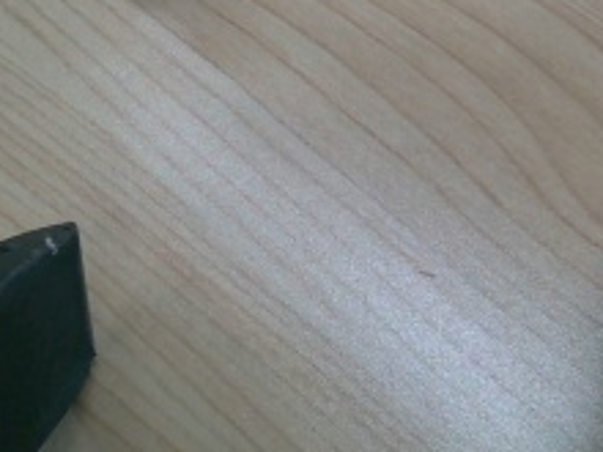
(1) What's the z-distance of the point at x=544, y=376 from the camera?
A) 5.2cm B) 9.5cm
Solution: B
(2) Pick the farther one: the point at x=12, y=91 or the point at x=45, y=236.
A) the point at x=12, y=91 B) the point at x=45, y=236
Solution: A
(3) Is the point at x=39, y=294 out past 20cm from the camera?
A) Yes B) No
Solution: B
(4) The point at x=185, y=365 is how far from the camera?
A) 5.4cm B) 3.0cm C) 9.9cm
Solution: C
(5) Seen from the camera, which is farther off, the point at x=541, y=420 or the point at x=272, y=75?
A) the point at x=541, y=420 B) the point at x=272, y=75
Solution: B
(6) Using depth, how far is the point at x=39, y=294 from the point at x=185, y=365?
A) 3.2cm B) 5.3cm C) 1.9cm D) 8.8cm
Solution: A
